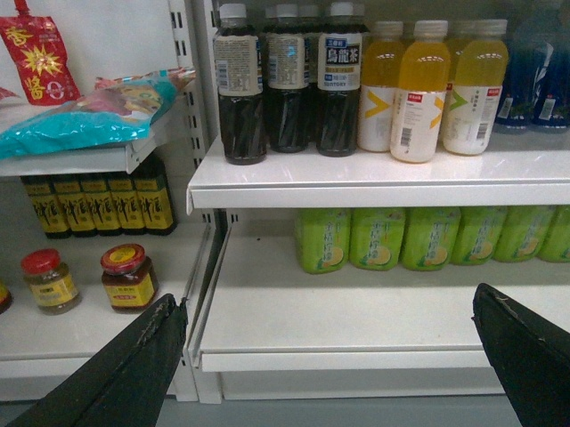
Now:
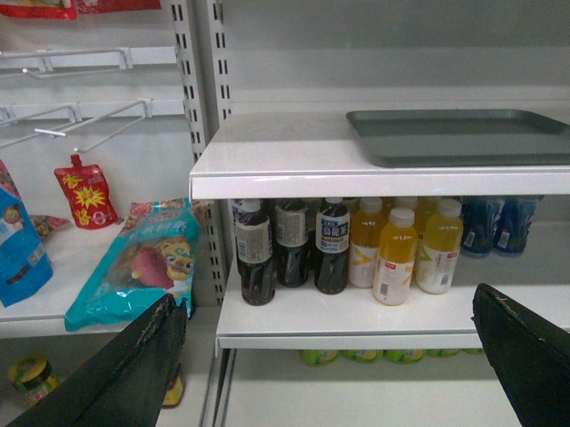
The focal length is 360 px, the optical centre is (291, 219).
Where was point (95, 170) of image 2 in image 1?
[48, 23]
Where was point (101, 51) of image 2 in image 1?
out of view
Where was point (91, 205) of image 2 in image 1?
[44, 72]
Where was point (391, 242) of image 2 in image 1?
[416, 67]
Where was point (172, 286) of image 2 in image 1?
[129, 114]
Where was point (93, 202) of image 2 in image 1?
[47, 68]
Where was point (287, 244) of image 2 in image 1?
[281, 84]
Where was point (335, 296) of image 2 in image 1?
[341, 158]
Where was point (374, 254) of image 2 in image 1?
[392, 97]
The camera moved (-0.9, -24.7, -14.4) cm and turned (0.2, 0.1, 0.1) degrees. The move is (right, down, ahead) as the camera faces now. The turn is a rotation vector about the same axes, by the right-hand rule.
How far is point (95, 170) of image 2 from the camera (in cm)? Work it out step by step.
Same point in image 1: (48, 23)
Lens distortion: small
Corrected for the turn = (48, 23) rotated by (-0.2, -0.1, -0.1) degrees = (47, 25)
Disparity in y = 25 − 170 = -145 px
Pixels from centre = 25 − 219 = -194 px
Depth = (focal length × move down − pixels from centre × move ahead) ÷ disparity = (360 × (-24.7) − (-194) × (-14.4)) ÷ (-145) = (-8892 − 2793.6) ÷ (-145) = -11685.6 ÷ (-145) = 80.6 cm
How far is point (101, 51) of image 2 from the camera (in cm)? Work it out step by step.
Same point in image 1: out of view, so can't triangulate
Depth by eye ≈ 69.9 cm
